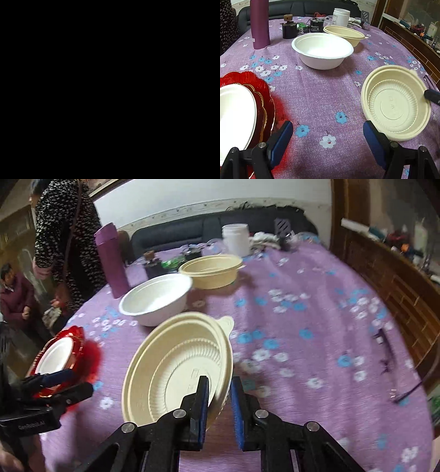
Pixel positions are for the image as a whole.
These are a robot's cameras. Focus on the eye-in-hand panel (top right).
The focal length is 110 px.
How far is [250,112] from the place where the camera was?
4.49 inches

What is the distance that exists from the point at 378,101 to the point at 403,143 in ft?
0.345

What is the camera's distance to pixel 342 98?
22.1 cm

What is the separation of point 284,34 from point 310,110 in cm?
32.6

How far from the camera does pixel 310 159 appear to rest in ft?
0.435

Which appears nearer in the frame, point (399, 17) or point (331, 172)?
point (331, 172)

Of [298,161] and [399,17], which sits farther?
[399,17]

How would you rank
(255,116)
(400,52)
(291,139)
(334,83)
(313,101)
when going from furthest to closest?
(400,52) → (334,83) → (313,101) → (291,139) → (255,116)

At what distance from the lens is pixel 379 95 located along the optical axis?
19.0 cm

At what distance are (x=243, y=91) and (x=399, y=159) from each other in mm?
200

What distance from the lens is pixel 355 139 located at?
0.542 feet

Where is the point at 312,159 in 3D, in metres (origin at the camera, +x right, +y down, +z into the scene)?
(-0.024, 0.099, 0.133)

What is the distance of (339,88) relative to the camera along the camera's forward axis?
237 millimetres

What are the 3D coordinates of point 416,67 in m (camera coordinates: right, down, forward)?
(0.385, -0.099, 0.373)

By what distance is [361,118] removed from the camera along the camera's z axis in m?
0.196

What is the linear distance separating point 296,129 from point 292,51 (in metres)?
0.238

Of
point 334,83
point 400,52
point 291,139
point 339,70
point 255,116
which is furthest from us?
point 400,52

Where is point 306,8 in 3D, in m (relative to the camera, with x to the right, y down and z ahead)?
(-0.306, -1.073, 1.146)

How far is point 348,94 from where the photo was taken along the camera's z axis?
0.231 m

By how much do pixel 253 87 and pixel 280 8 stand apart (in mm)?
1475

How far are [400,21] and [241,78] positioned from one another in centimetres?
155.7

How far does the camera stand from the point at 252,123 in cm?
10.5

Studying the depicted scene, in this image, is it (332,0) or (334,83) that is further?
(332,0)
